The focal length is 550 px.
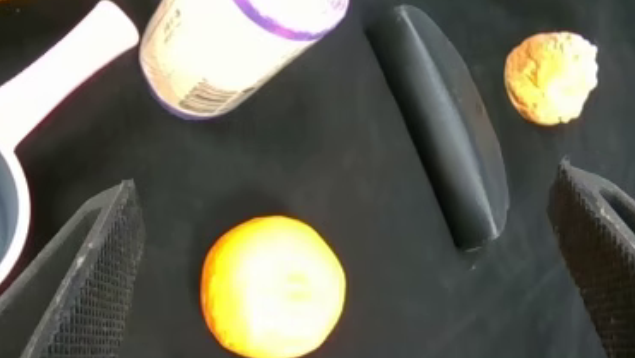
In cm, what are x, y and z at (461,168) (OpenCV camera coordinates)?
(9.7, -0.6, 37.9)

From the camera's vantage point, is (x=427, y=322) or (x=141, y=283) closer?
(x=141, y=283)

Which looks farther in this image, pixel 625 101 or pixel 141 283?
pixel 625 101

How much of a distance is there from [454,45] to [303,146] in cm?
17.9

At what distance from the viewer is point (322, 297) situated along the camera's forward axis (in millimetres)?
270

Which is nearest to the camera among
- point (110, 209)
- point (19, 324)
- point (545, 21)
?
point (19, 324)

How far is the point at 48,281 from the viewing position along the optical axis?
8.9cm

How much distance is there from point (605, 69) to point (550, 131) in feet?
0.44

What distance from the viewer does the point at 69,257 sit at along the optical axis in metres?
0.09

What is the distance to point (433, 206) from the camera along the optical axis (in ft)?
1.29

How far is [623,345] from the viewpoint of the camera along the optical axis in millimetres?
97

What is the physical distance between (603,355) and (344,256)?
280 millimetres

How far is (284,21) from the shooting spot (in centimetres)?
22.7

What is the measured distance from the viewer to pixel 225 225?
30.3 centimetres

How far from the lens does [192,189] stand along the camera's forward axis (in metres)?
0.30

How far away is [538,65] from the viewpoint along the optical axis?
1.506 feet

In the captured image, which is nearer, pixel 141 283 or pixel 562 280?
pixel 141 283

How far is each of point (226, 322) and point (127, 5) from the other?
0.18 metres

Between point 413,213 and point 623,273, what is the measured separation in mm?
285

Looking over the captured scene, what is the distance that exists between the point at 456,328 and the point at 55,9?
1.029 feet

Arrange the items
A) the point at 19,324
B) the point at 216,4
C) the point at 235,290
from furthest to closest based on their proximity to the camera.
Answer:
the point at 235,290 > the point at 216,4 > the point at 19,324

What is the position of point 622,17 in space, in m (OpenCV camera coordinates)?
(0.330, -0.174, 0.617)

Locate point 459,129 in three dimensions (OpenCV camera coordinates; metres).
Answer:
(0.096, -0.033, 0.379)
